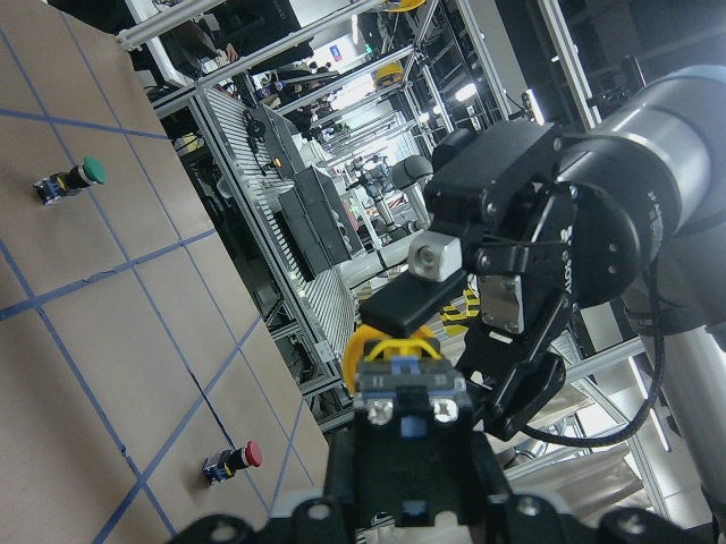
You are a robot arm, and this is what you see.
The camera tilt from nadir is 85 deg.
